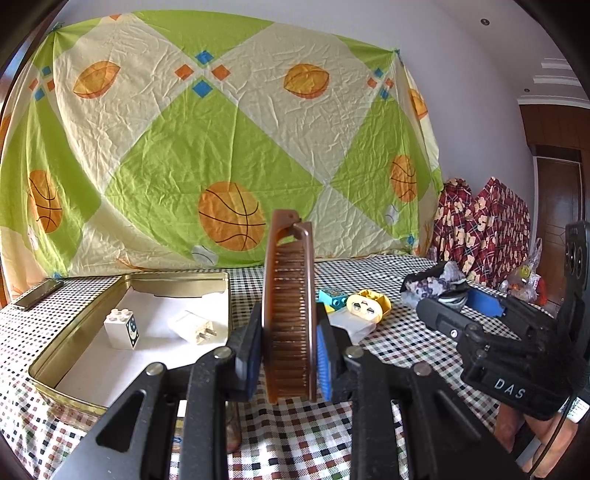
Euclidean the surface at (205, 266)–the surface at (475, 332): 20.9 in
distance from camera to the surface at (343, 95): 20.5 in
the surface at (292, 287) depth value: 4.2 in
farthest of the surface at (475, 332) and the surface at (205, 266): The surface at (205, 266)
the surface at (267, 203) camera distance: 20.2 in
